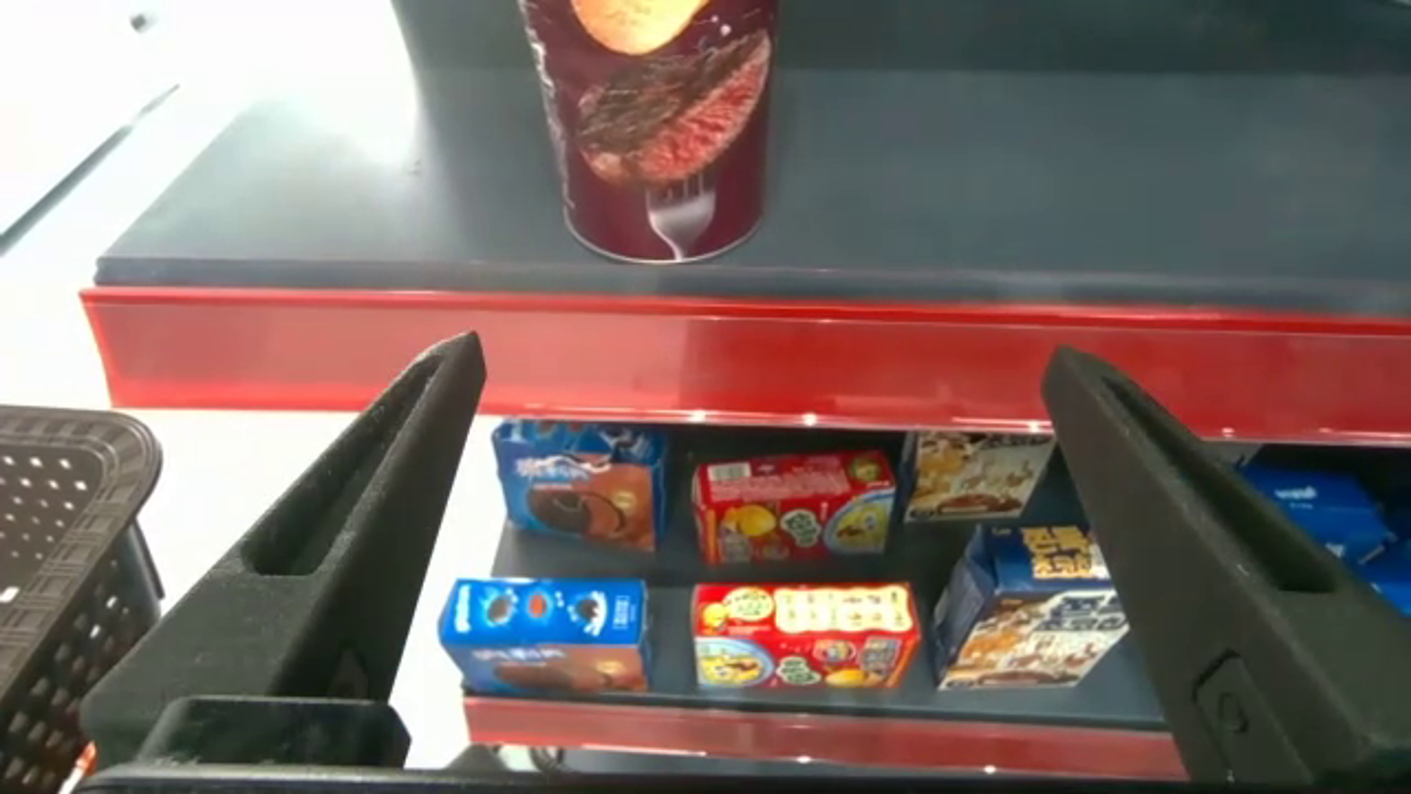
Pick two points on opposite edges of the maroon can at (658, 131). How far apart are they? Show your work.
Real size ≈ 5.9 cm
Edges: (550, 131), (766, 131)
Size in pixels = 766 - 550 = 216 px
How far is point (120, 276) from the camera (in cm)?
22.2
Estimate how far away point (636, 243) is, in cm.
20.8
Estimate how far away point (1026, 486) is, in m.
0.551
